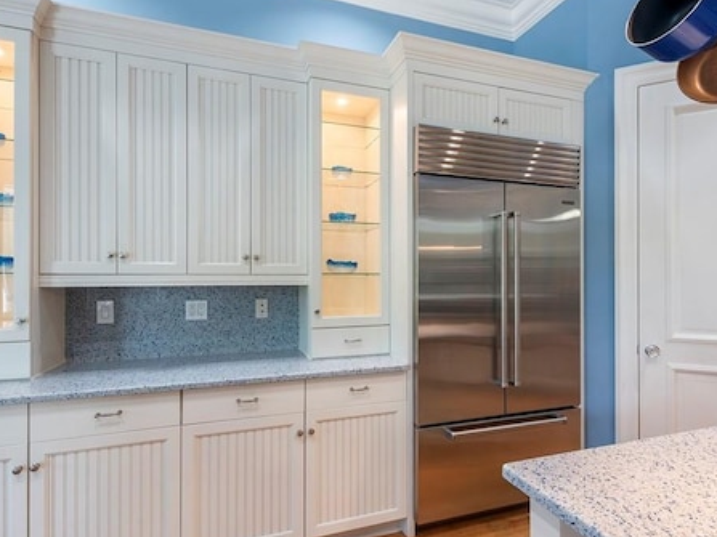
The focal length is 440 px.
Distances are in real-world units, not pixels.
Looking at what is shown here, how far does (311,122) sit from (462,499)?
83.6 inches

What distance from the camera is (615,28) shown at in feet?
8.16

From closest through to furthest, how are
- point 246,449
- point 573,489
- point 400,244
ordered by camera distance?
point 573,489 → point 246,449 → point 400,244

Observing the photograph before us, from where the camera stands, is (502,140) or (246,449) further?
(502,140)

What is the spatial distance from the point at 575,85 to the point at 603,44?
29cm

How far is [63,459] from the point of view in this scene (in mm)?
1696

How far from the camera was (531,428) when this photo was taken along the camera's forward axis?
2396 mm

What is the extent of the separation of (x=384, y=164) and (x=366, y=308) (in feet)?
2.61

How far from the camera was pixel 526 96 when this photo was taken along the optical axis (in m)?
2.49

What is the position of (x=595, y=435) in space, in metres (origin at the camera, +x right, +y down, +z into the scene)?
(1.40, 0.98, 2.53)

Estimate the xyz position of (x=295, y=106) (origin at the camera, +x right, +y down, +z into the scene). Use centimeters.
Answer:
(-33, -85, 233)

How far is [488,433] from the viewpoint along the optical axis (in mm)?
2300

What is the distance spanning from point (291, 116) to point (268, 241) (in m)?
0.67

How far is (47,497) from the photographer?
1672 mm

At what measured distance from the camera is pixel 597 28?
257cm

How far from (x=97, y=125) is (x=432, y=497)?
7.91 feet

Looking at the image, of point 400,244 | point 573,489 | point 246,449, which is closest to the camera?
point 573,489

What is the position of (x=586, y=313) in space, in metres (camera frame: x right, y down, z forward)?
(1.34, 0.26, 2.54)

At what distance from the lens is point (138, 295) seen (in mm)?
2360

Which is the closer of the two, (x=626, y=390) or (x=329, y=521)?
(x=329, y=521)

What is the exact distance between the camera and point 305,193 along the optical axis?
2.34 metres

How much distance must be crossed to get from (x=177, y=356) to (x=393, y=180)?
59.8 inches
